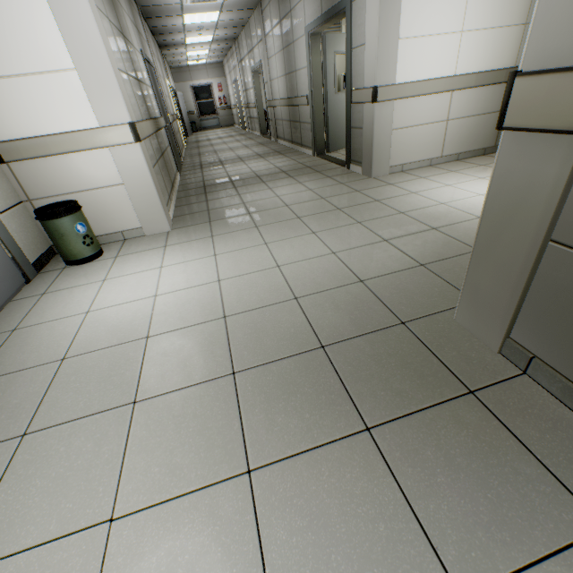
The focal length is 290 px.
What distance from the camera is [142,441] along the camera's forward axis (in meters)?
1.25

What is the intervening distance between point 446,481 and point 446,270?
4.77 ft

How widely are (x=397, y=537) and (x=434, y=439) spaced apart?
1.22 ft

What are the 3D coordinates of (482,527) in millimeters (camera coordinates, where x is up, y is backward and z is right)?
(-745, -884, 604)

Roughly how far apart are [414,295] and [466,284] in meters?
0.40

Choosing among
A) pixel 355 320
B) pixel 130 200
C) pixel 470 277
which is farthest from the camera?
pixel 130 200

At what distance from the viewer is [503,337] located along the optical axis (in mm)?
1354

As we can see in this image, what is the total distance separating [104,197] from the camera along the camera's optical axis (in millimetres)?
3119

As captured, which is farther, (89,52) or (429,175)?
(429,175)

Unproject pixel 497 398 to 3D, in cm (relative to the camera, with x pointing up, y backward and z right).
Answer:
(-48, -122, 90)

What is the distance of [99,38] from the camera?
2.49 metres

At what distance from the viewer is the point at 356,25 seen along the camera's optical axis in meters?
3.82

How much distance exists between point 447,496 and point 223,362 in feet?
3.68

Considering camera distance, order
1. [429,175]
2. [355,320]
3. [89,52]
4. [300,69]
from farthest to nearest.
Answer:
[300,69], [429,175], [89,52], [355,320]

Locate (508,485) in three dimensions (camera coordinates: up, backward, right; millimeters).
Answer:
(-671, -965, 747)

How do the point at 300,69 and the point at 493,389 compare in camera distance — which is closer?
the point at 493,389

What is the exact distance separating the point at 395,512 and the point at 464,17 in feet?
17.4

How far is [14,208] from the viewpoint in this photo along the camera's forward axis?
2799mm

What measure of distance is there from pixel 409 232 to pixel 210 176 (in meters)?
4.55

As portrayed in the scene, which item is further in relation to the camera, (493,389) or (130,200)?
(130,200)

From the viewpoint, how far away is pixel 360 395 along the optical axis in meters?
1.31

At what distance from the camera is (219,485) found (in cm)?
107

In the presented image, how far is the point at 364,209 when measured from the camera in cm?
329
